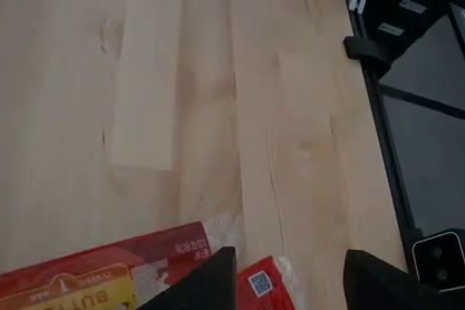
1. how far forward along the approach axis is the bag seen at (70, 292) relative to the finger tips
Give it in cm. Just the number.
5.3
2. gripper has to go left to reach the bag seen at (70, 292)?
yes
